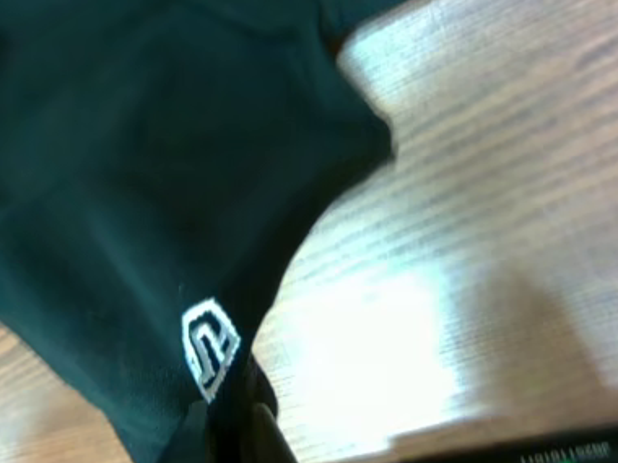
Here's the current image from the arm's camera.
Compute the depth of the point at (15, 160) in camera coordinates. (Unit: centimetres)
29
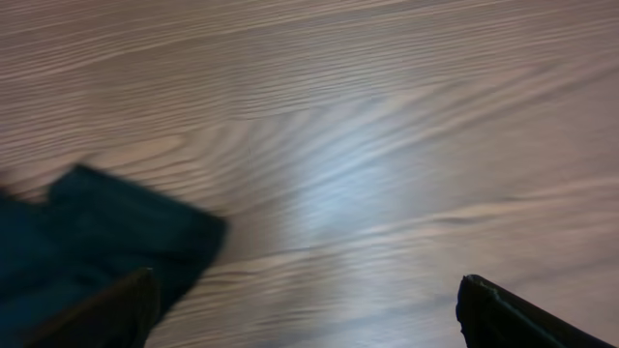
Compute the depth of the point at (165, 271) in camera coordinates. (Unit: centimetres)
26
